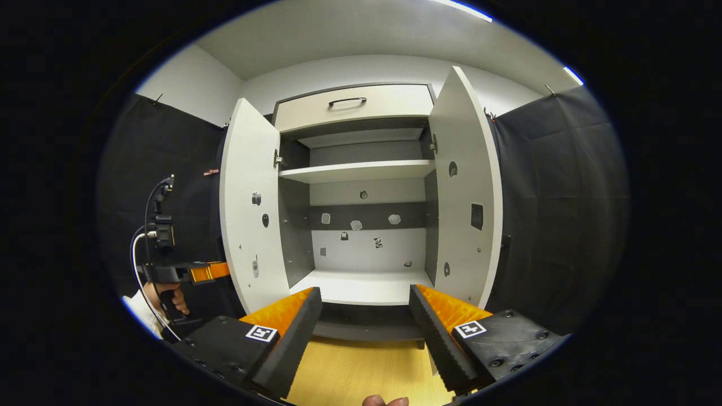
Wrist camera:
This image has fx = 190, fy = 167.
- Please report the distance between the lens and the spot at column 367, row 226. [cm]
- About 80.4 centimetres
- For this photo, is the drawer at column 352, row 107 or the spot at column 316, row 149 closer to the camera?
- The drawer at column 352, row 107
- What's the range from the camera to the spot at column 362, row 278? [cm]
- About 70.9 centimetres
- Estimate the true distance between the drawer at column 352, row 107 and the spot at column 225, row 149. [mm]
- About 387 millimetres
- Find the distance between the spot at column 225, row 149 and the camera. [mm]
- About 267 millimetres
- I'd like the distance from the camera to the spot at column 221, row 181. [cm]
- About 26.9 centimetres
